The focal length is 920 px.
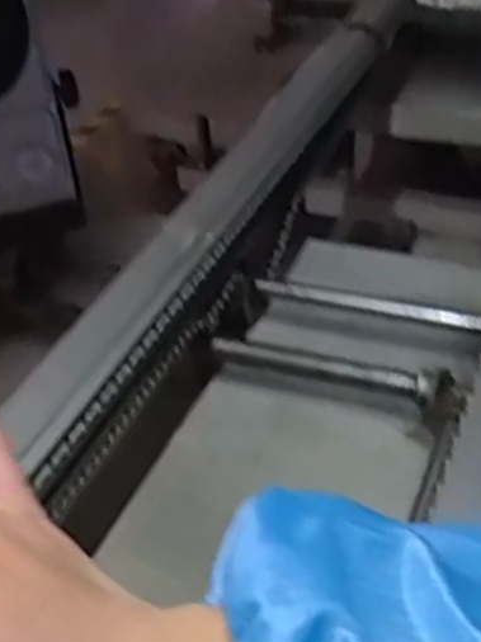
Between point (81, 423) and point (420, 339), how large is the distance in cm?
30.8

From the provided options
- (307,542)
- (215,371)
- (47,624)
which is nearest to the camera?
(47,624)

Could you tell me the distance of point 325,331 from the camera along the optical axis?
0.764 metres

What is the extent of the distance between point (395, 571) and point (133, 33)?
78.66 inches

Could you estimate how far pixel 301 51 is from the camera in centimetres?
109.6

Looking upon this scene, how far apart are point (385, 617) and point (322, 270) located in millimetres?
574

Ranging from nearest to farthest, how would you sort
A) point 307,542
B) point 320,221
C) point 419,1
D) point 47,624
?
1. point 47,624
2. point 307,542
3. point 419,1
4. point 320,221

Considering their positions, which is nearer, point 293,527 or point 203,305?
point 293,527

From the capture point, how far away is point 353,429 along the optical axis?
660mm

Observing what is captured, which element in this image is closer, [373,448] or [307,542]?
[307,542]

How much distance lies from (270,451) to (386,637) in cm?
30.8

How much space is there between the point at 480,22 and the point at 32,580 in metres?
0.777

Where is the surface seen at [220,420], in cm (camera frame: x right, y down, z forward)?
(-1.5, 7.3, 67.1)

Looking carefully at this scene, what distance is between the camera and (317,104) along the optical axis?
3.435 ft

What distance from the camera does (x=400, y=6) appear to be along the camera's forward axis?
0.955 metres

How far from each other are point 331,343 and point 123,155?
1.519 metres

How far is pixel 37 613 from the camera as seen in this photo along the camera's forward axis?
0.294 metres

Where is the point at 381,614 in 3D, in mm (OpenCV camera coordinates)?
(52, 108, 334)

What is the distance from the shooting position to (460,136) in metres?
1.019

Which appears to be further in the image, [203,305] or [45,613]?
[203,305]

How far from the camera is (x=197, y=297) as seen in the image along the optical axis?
2.135ft

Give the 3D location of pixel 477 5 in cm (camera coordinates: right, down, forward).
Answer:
(23.0, -30.6, 93.0)

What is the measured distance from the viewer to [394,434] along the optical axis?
25.85 inches
